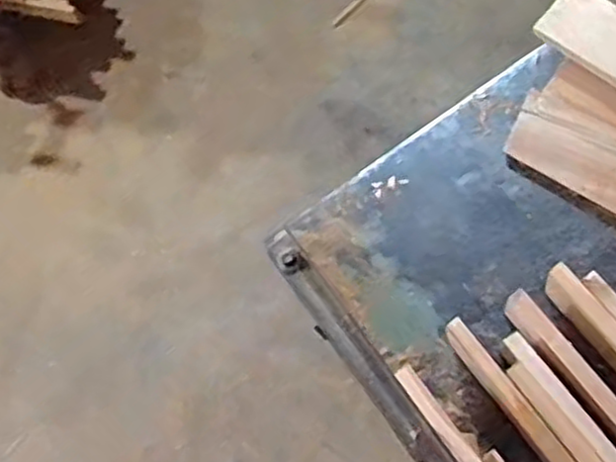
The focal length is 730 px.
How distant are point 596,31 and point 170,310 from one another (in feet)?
3.745

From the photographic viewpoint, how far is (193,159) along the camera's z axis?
1.753 m

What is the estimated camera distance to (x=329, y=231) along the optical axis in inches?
28.16

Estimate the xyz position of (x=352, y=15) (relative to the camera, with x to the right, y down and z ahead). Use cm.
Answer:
(11.2, -52.5, 178.1)

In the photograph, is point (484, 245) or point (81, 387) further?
point (81, 387)

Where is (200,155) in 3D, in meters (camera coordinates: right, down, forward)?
(-0.239, -0.174, 1.756)

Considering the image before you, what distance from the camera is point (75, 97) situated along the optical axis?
188.4 centimetres

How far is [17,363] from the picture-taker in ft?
5.505

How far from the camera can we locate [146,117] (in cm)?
182.1

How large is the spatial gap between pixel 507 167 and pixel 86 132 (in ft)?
4.466

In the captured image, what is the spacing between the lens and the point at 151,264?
5.575ft

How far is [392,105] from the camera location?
5.341 feet

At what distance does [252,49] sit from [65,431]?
3.216 ft

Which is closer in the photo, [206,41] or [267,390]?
[267,390]

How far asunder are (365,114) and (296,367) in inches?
23.74

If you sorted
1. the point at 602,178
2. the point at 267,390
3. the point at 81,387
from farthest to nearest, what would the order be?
the point at 81,387, the point at 267,390, the point at 602,178

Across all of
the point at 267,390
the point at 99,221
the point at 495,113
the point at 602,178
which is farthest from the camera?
the point at 99,221

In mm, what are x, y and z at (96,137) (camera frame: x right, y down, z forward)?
(-486, -223, 1842)

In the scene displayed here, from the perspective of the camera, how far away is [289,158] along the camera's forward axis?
1724 mm

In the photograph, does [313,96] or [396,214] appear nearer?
[396,214]

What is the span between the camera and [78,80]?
1885 mm

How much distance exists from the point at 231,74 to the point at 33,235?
0.590 m

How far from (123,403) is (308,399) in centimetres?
40.0
